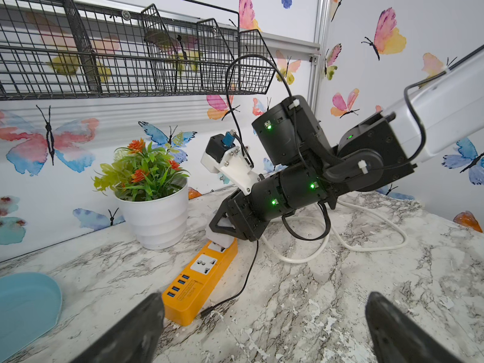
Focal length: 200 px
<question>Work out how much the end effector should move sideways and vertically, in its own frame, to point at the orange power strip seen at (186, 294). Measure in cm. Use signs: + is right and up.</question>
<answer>[-10.7, -17.5]</answer>
